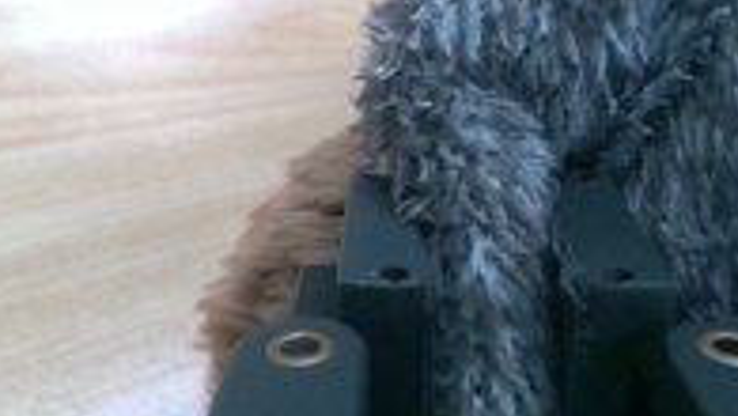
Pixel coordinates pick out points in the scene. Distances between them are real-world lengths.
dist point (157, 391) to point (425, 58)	11 cm
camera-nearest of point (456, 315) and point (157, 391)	point (456, 315)
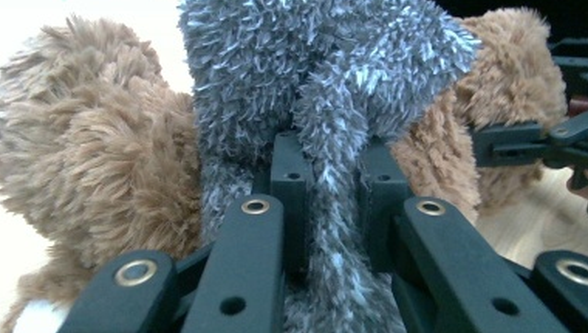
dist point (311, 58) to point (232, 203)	5 cm
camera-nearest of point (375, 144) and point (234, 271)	point (234, 271)
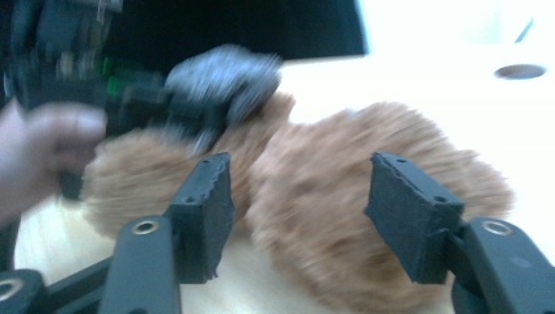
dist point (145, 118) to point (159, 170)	4 cm
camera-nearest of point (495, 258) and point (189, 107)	point (495, 258)
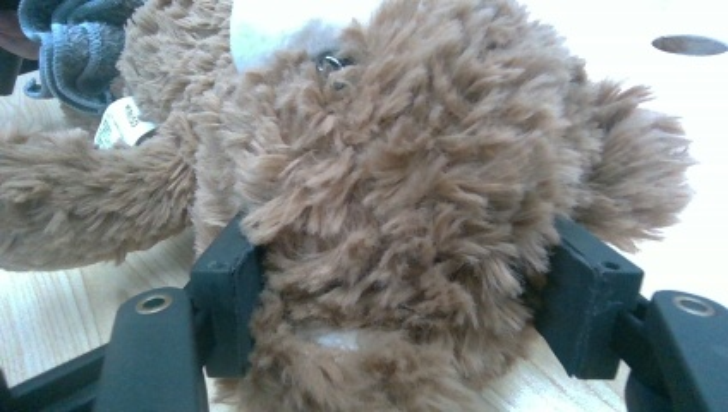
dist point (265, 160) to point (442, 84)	4 cm
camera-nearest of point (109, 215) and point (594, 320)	point (594, 320)
